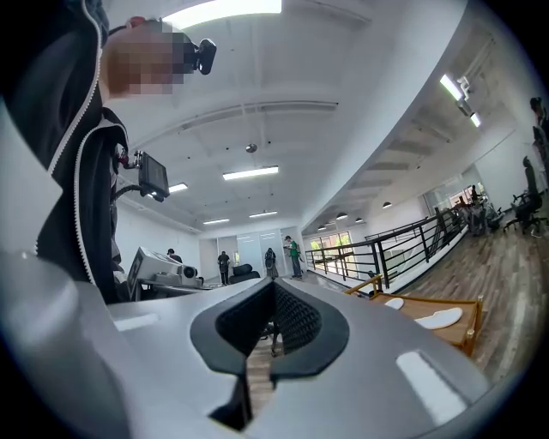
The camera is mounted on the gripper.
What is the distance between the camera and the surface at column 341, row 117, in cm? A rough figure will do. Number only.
188
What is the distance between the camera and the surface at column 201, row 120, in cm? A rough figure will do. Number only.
181
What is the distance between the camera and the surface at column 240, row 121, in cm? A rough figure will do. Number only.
221
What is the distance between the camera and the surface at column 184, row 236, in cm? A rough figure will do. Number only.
552
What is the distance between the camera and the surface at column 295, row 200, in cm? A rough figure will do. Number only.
655
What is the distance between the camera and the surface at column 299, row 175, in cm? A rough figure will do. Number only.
450
